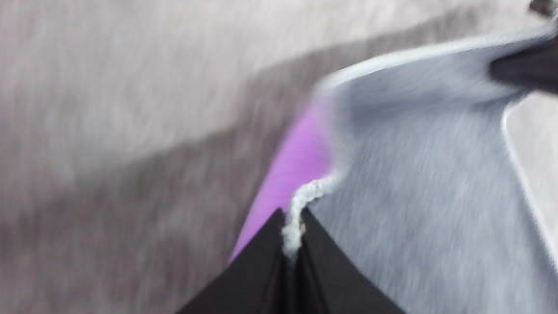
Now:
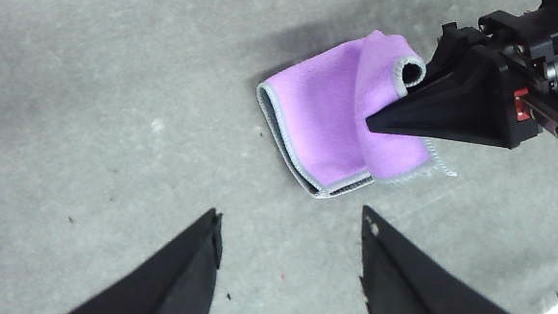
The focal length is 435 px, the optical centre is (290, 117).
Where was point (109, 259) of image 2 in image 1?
out of view
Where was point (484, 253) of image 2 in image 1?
out of view
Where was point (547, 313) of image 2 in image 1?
out of view
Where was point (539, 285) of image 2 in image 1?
out of view
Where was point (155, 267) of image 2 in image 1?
on the gripper
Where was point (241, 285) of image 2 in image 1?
out of view
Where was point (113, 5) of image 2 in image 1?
out of view
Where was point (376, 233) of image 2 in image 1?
on the gripper
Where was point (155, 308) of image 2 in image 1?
on the gripper
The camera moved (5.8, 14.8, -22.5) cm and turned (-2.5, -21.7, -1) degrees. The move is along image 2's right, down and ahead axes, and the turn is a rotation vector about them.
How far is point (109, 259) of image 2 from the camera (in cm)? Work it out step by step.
Same point in image 1: out of view, so can't triangulate
Depth ≈ 30.7 cm
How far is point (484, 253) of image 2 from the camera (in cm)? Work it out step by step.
Same point in image 1: out of view, so can't triangulate
Depth ≈ 40.4 cm
